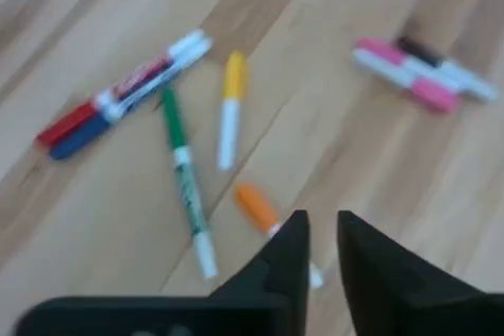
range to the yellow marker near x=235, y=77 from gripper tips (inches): 6.7
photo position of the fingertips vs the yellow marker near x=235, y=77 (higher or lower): lower
